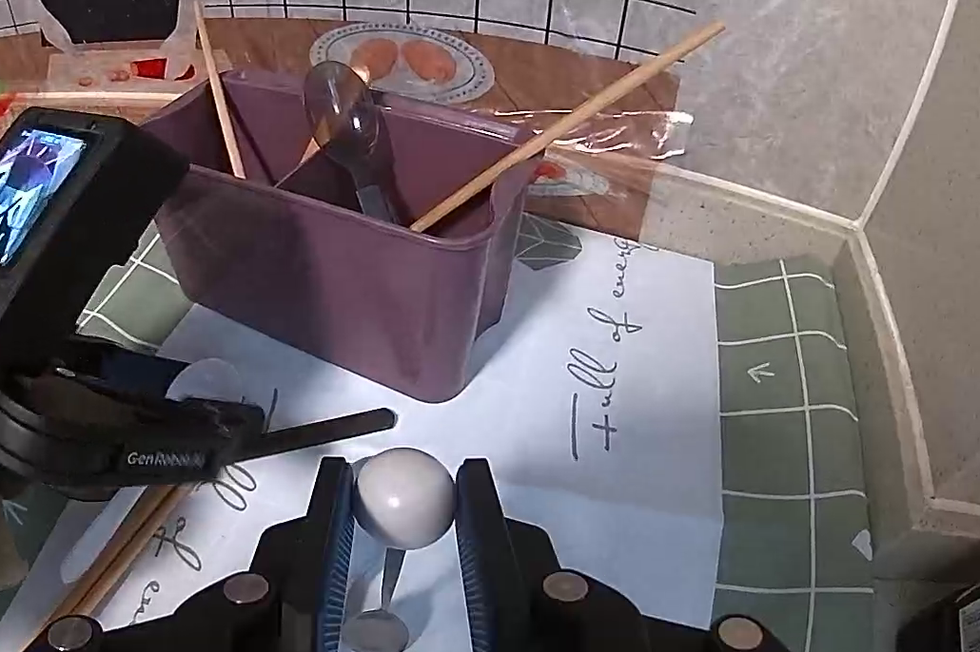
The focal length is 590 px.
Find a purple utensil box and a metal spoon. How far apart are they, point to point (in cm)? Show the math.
Purple utensil box: at (387, 302), depth ≈ 24.1 cm
Metal spoon: at (340, 105), depth ≈ 25.5 cm
Offset in the image plane ≈ 9.4 cm
Depth offset = 25.5 - 24.1 = 1.4 cm
Straight-line distance = √(offset in the image plane² + depth offset²) = √(9.4² + 1.4²) = 9.5 cm
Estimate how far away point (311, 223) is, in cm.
22.6
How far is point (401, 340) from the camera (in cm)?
25.5
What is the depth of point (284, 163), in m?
0.309
